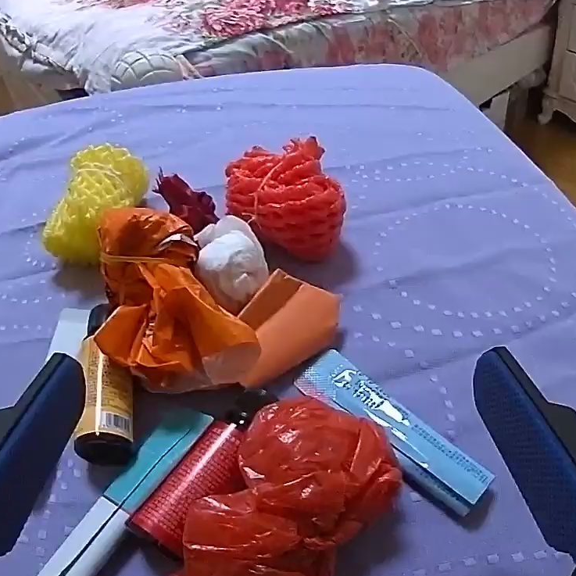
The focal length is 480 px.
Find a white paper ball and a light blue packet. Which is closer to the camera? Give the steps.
White paper ball: at (232, 263), depth ≈ 19.1 cm
Light blue packet: at (404, 431), depth ≈ 15.9 cm
Compare the depths: 15.9 < 19.1
Closer to the camera: light blue packet
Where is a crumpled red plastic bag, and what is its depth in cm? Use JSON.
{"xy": [295, 506], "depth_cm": 11.6}
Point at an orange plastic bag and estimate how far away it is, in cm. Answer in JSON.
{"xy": [169, 310], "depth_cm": 17.5}
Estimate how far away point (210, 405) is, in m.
0.18
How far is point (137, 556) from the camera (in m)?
0.13
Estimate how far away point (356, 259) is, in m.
0.25
